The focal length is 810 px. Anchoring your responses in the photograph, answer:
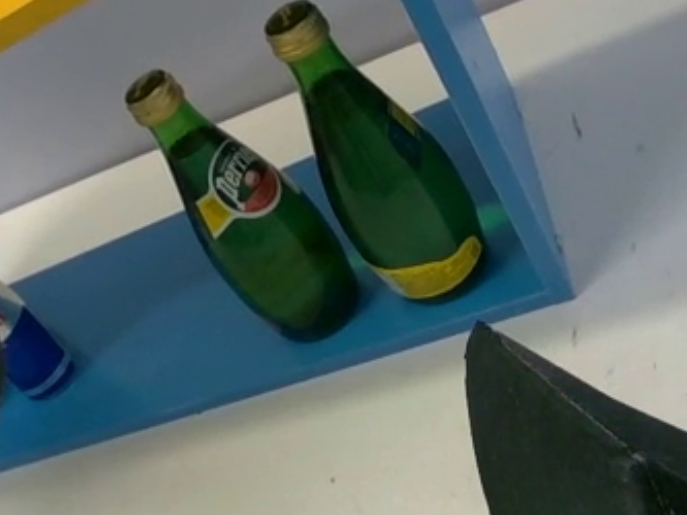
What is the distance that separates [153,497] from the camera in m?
0.488

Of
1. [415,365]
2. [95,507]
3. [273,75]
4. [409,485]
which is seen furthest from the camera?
[273,75]

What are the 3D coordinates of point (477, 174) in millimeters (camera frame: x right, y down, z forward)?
(84, -53, 526)

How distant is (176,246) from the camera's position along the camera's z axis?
634 mm

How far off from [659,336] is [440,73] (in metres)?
0.174

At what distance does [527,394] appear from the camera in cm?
11.7

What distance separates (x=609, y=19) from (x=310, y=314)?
30.6 centimetres

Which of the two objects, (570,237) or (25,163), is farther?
(25,163)

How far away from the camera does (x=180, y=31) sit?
70.7cm

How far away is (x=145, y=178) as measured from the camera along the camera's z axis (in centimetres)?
75.6

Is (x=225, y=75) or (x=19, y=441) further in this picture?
(x=225, y=75)

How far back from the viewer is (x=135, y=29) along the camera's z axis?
707mm

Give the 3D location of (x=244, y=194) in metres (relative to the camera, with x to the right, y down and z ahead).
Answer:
(-0.053, -0.033, 0.427)

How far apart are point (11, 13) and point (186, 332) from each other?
11.30 inches

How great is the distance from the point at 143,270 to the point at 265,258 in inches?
8.58

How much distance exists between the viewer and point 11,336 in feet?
1.775

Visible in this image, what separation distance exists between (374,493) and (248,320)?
161 millimetres

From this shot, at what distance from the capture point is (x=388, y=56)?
2.255 ft

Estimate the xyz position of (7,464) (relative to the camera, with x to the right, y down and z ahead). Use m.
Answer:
(-0.243, 0.150, 0.564)

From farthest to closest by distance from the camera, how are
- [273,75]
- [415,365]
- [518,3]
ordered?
[273,75]
[518,3]
[415,365]

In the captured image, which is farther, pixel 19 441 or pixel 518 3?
pixel 518 3

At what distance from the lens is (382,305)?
1.615ft

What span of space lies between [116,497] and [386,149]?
0.281 m
